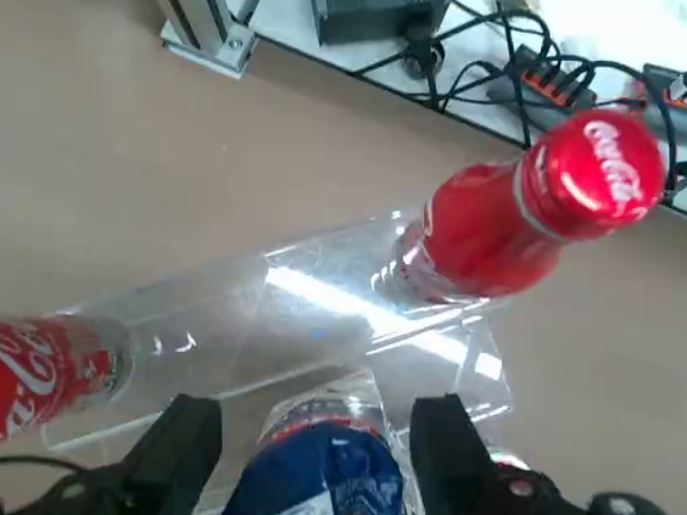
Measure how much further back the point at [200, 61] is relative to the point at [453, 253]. about 282 millimetres
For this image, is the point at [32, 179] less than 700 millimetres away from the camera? yes
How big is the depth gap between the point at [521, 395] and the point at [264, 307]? about 146 millimetres
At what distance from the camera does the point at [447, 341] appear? about 342 millimetres
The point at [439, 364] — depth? about 343 millimetres
